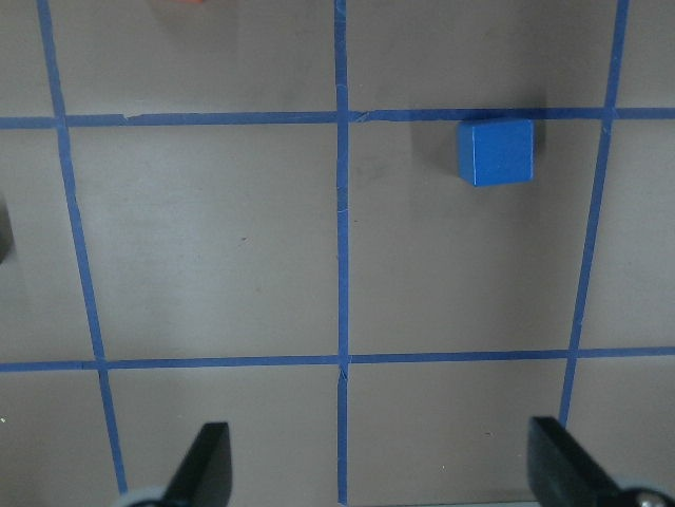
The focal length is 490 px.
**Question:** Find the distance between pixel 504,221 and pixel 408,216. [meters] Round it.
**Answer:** ~0.09 m.

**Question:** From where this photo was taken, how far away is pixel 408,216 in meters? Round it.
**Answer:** ~0.46 m.

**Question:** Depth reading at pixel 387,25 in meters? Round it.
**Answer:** ~0.41 m.

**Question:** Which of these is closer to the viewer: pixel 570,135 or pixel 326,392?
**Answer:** Pixel 570,135.

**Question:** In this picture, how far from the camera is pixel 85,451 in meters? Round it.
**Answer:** ~0.53 m.

